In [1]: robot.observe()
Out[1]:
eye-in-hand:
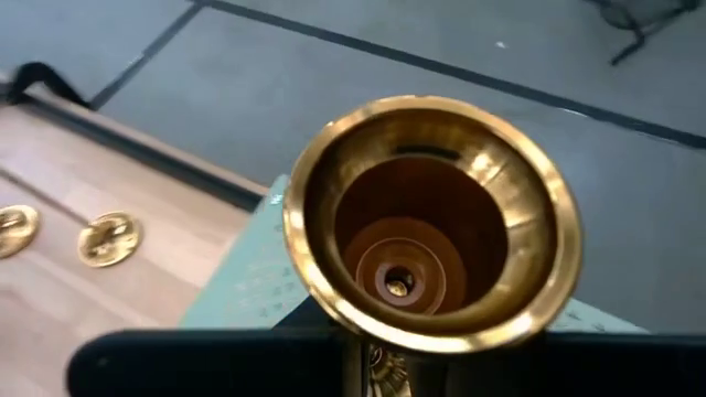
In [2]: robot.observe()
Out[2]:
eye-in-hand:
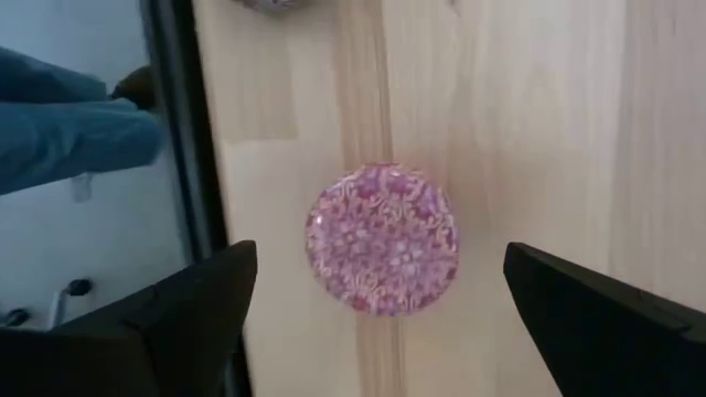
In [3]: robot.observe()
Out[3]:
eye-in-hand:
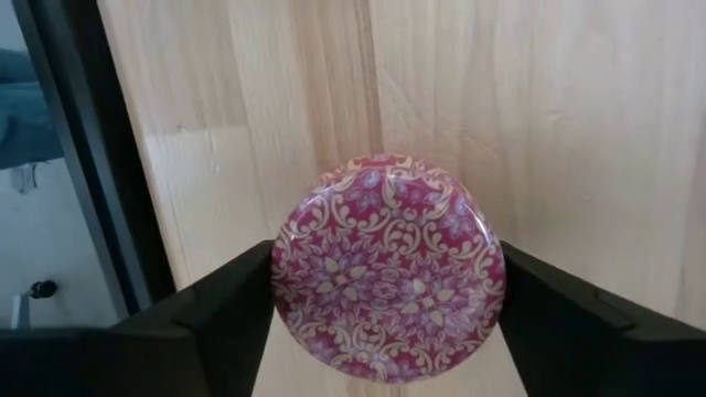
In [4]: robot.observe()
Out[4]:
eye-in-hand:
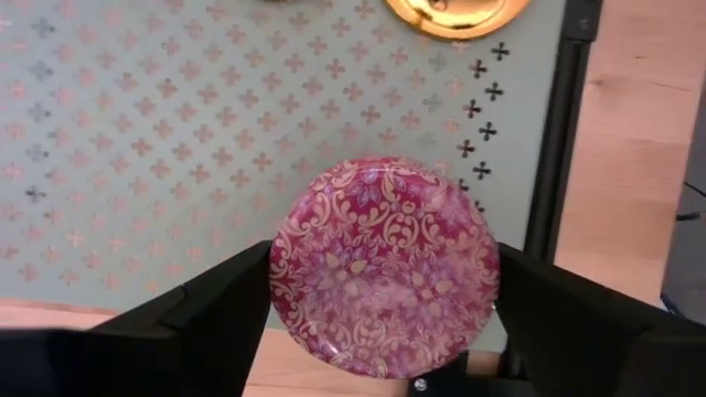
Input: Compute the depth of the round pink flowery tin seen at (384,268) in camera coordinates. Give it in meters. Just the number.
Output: 0.09
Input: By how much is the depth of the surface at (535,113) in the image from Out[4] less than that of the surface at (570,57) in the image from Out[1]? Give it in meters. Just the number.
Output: 1.55
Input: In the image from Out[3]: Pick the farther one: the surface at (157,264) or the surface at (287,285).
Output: surface at (157,264)
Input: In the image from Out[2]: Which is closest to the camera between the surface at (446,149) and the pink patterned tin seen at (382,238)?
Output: pink patterned tin seen at (382,238)
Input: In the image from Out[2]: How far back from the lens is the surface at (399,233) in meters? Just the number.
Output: 0.14
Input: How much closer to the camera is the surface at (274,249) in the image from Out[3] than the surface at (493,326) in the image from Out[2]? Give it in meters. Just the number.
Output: 0.08
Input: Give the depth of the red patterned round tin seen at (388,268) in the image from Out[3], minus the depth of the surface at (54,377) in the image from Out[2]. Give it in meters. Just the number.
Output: 0.05
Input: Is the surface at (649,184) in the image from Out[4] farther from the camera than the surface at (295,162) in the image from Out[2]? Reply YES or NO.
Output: YES
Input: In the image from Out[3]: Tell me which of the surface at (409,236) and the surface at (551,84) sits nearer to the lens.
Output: surface at (409,236)
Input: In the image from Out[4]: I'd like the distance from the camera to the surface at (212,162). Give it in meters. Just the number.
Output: 0.14
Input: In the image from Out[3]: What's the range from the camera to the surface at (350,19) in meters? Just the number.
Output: 0.11
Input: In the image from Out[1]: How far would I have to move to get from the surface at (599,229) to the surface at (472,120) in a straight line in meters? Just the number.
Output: 1.49
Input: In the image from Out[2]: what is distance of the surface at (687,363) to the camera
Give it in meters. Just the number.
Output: 0.06
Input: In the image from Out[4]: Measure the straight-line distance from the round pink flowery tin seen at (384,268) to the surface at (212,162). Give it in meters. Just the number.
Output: 0.09
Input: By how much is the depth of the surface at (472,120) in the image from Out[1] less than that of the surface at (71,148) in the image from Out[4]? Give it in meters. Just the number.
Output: 0.07
